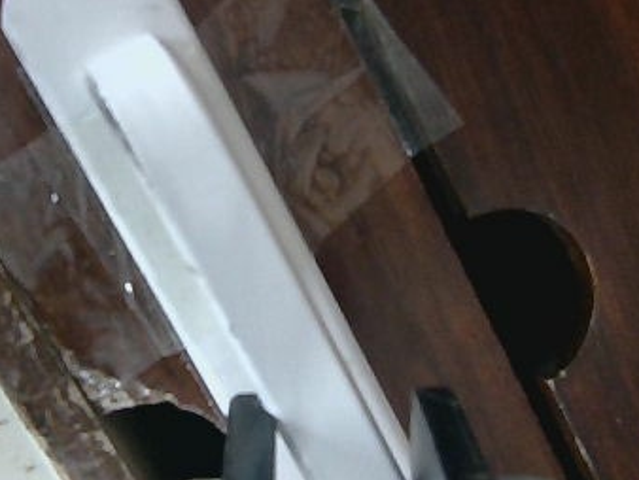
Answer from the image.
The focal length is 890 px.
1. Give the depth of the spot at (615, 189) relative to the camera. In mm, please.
Approximately 183 millimeters.
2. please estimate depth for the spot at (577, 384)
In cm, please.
I'd estimate 19.0 centimeters.
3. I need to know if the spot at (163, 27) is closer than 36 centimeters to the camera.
Yes
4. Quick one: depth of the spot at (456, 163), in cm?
Close to 17.5 centimeters.
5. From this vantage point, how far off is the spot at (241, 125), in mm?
I'd estimate 160 millimeters.
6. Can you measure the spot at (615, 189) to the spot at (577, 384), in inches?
About 1.6 inches apart.
